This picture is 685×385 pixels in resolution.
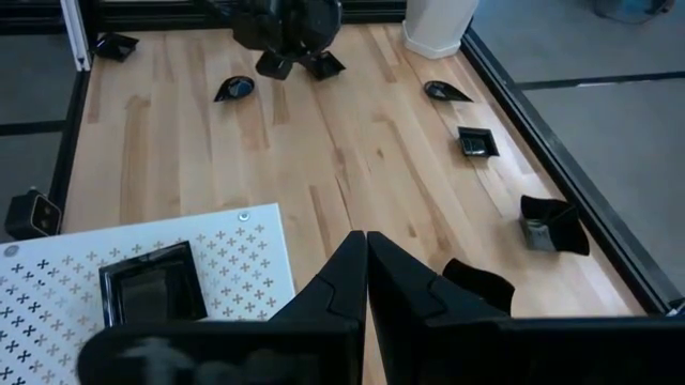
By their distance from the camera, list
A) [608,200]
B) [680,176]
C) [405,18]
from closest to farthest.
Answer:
1. [405,18]
2. [608,200]
3. [680,176]

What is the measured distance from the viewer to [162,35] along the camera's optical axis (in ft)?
2.196

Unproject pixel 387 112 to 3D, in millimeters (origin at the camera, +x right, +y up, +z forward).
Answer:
(84, 139, 623)

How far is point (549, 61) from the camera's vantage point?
2458 millimetres

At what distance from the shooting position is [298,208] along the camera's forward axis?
19.30 inches

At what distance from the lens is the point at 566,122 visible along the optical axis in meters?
2.089

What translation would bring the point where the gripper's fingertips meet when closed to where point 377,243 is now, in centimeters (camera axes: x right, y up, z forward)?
(-0.1, 0.4, -1.4)

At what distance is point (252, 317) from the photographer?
0.839 feet

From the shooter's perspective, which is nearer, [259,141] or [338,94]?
[259,141]

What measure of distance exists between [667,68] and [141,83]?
3.490m

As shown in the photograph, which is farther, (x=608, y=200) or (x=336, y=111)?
(x=608, y=200)

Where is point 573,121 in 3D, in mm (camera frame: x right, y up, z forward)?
(1417, 423, 2102)

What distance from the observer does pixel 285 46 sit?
489mm

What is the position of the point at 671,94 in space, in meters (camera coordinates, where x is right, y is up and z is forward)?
(2.287, 0.664, 2.381)

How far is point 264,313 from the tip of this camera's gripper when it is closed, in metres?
0.180

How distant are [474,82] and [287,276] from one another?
60.5 cm

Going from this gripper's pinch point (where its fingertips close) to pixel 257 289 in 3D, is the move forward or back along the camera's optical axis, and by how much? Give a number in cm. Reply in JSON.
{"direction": "forward", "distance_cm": 15.9}

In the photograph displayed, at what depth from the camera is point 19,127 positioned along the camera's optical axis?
0.517 meters

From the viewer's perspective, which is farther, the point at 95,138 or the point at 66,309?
the point at 95,138

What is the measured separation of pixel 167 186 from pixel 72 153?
15.2cm

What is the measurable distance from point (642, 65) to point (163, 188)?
3.385m

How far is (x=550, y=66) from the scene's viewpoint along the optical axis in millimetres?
2424

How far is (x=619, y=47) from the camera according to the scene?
2687 mm

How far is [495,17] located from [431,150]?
275.1cm

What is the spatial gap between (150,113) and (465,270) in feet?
1.728

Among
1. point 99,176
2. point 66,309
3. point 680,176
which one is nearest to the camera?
point 66,309

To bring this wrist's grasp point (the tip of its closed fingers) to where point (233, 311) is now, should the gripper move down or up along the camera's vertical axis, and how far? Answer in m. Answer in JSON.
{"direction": "down", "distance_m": 0.071}
